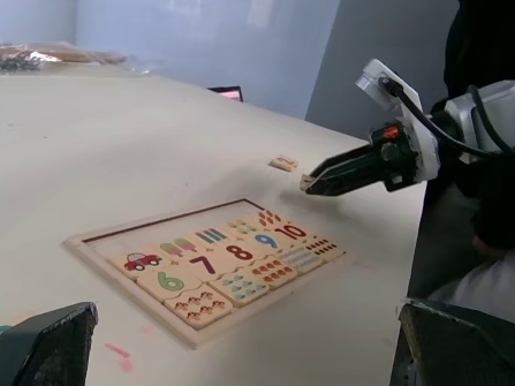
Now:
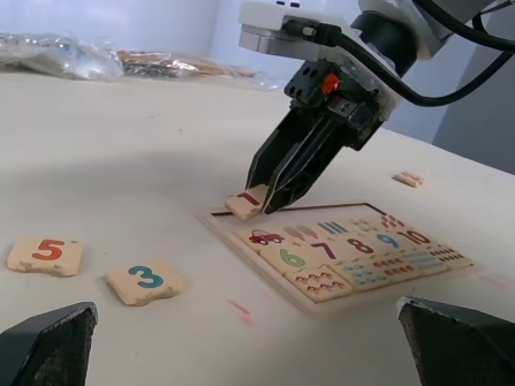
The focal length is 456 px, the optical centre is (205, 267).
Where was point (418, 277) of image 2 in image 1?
[296, 277]
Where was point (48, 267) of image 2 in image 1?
out of view
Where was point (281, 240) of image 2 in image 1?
[159, 261]
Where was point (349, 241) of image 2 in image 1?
[228, 249]
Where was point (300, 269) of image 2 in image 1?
[179, 293]
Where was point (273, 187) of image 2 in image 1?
moved
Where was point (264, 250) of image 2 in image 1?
[141, 277]
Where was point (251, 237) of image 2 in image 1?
[127, 264]
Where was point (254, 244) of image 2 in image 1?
[130, 272]
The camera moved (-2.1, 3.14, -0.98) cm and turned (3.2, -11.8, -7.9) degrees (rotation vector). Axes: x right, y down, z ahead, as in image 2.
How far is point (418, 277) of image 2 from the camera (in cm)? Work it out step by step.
In image 1: (296, 277)
Lens distortion: small
Without the rotation = (296, 277) rotated by (-3.2, 11.8, 7.9) degrees = (395, 324)
Parallax in y = 324 − 277 = 47 px
Pixels from centre = 324 − 267 = 57 px
Depth = (focal length × move down − pixels from centre × move ahead) / parallax = (456 × 3.14 − 57 × (-0.98)) / 47 = (1431.84 − (-55.86)) / 47 = 1487.7 / 47 = 31.7 cm
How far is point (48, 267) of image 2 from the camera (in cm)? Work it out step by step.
In image 1: out of view, so can't triangulate
Depth ≈ 22.8 cm
